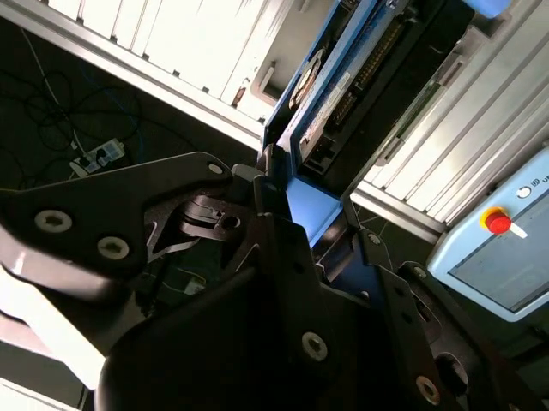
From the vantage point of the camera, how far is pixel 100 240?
0.07 m

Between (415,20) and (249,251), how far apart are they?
0.09 metres

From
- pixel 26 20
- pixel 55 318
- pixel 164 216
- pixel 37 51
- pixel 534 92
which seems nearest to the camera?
pixel 55 318

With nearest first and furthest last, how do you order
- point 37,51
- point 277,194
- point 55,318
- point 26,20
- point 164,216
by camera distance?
point 55,318 < point 164,216 < point 277,194 < point 26,20 < point 37,51

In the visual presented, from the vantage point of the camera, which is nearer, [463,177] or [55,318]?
[55,318]

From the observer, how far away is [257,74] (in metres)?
0.41

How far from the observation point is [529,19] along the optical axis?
37.9 centimetres

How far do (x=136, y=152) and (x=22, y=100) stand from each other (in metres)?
0.44

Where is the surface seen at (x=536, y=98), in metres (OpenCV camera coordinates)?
(0.331, -0.132, 0.422)

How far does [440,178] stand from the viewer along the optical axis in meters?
0.48

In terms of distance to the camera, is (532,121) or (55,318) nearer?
(55,318)

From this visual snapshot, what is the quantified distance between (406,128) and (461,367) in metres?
0.37

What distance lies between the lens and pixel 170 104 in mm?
431

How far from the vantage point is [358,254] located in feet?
0.38

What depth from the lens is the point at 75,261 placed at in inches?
2.44

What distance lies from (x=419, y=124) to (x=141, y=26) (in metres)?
0.36

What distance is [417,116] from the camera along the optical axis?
0.41 m

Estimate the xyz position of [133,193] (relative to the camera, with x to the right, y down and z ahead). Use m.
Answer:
(-0.034, -0.002, 0.083)

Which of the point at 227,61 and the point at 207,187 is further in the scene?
the point at 227,61

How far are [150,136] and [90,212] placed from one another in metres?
1.35

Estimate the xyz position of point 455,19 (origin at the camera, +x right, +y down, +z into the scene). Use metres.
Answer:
(0.056, -0.057, 0.104)

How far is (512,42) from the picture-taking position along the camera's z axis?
0.39m

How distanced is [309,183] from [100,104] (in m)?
1.36
